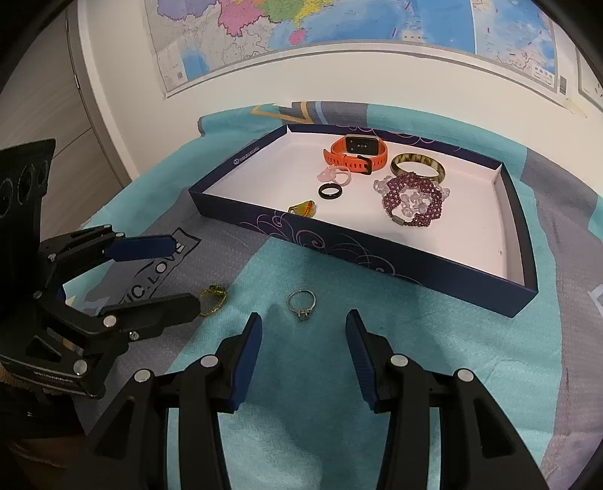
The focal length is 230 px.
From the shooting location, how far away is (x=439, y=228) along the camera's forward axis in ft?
0.533

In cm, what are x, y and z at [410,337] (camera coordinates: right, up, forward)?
(6.1, -4.3, 11.6)

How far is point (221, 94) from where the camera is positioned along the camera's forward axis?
1.358ft

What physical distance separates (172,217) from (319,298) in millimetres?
203

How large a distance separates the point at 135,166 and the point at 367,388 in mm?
1508

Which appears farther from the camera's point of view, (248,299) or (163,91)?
(163,91)

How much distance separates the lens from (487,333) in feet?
0.339

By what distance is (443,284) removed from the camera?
121 mm

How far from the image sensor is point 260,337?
113 mm

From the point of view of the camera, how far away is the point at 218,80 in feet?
1.265

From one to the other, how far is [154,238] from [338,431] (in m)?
0.174

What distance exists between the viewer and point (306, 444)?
8.8 cm

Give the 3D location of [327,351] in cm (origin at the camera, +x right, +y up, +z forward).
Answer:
(1.4, -5.0, 12.0)

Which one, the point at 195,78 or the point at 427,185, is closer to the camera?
the point at 427,185

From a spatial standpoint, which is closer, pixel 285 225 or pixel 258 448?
pixel 258 448

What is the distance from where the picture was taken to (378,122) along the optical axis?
0.291 metres

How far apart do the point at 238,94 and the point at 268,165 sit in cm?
29.4

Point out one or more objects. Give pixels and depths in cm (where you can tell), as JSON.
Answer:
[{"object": "silver ring", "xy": [302, 303]}, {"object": "green stone", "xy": [213, 300], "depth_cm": 15.5}, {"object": "navy box", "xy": [377, 260], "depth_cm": 14.0}]
